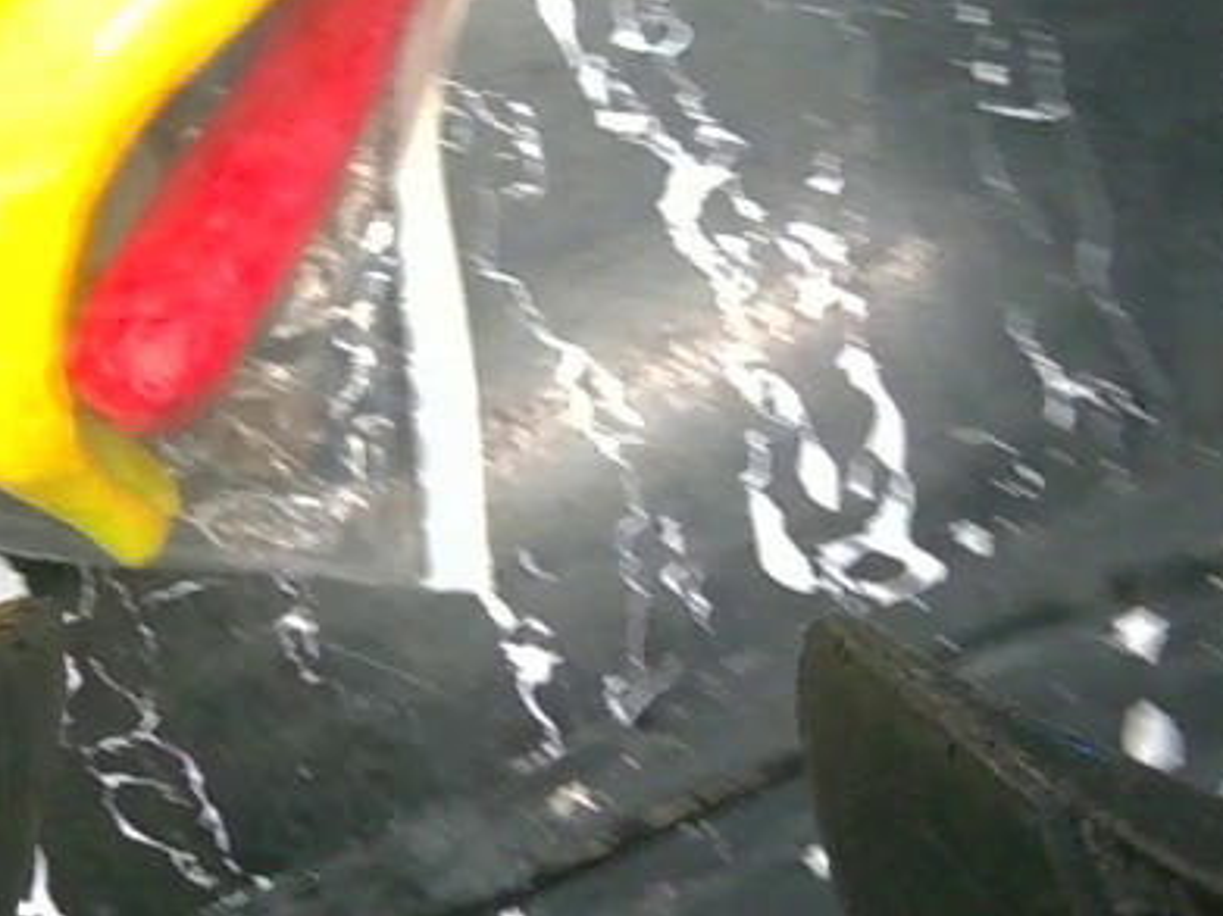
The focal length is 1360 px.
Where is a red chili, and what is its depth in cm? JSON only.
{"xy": [179, 298], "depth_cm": 24.0}
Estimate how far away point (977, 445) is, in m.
0.317
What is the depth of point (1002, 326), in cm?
31.2
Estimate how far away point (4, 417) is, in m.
0.229
